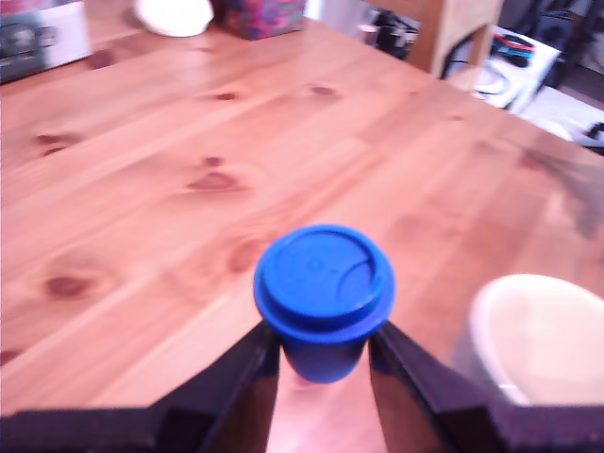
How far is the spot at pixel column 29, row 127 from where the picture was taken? 340 millimeters.
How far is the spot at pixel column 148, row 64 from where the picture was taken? 439 millimeters.
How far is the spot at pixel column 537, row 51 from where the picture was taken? 1576 millimeters.
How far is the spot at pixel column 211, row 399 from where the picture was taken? 83 millimeters.
